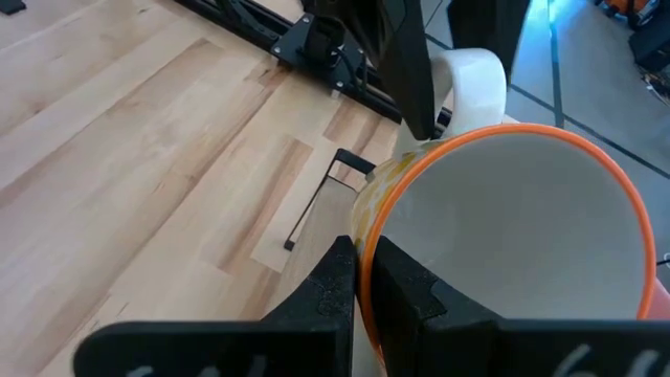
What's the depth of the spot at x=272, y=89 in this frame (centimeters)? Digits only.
50.1
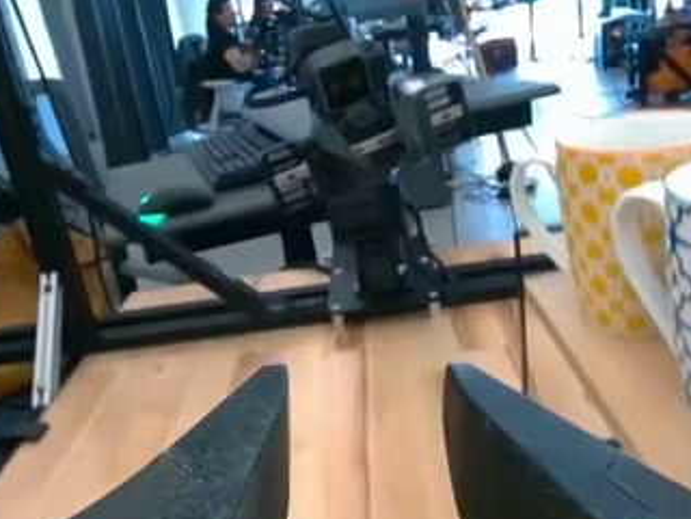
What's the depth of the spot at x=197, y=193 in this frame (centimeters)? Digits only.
111.9
